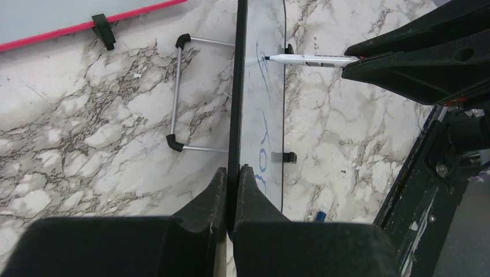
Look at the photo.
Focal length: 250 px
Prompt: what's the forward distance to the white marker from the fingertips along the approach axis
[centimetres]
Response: 11.2 centimetres

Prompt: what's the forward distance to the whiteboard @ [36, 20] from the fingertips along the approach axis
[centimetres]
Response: 17.1 centimetres

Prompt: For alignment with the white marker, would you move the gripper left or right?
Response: right

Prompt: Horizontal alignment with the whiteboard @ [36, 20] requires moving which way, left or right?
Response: left

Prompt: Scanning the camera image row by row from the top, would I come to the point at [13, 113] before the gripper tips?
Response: yes

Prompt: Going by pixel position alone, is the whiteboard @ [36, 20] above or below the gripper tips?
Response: above

